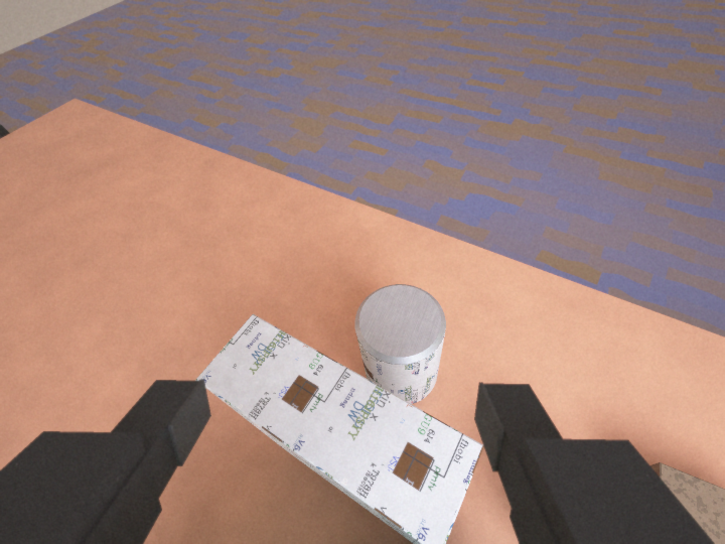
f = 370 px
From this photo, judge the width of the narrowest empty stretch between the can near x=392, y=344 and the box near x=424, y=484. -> 40 millimeters
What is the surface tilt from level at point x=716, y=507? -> 0 degrees
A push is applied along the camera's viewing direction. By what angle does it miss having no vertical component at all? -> 53 degrees
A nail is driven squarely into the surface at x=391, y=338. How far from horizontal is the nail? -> 90 degrees
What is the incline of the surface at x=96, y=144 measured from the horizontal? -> 0 degrees
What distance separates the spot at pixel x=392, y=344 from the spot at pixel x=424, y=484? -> 131 millimeters
